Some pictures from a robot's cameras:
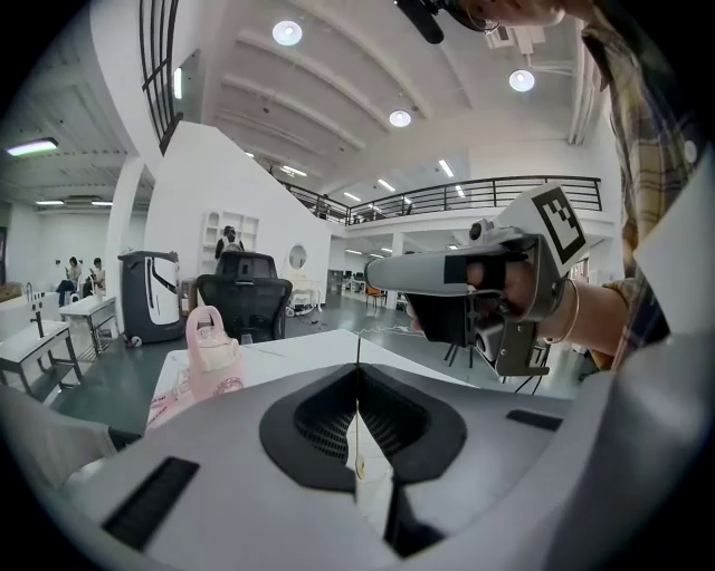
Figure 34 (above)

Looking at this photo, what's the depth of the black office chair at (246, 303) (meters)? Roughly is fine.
0.9 metres
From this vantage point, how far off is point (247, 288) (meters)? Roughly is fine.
0.8 metres
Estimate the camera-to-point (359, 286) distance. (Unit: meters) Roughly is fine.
5.8 metres
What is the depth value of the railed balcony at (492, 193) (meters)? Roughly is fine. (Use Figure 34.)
3.0 metres
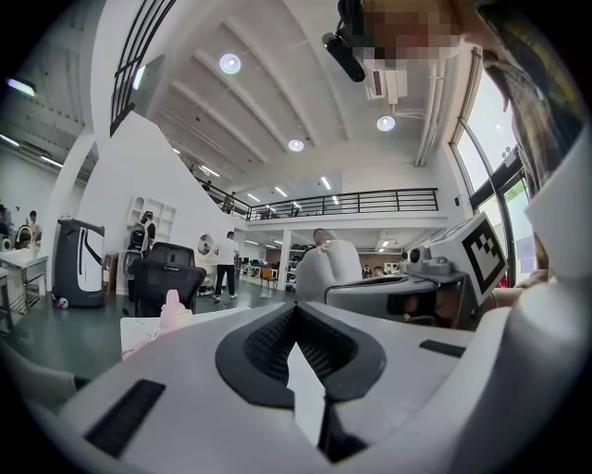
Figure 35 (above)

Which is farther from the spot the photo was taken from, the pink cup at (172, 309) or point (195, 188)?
point (195, 188)
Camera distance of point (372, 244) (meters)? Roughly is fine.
6.0 metres
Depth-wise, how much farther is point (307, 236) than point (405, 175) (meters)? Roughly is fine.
1.9 metres
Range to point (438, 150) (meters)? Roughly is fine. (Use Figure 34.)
3.8 metres
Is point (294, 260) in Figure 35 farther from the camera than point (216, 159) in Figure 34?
yes
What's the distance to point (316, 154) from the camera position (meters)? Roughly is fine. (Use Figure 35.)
5.2 metres
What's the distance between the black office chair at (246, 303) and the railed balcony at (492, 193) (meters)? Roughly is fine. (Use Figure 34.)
4.8 metres
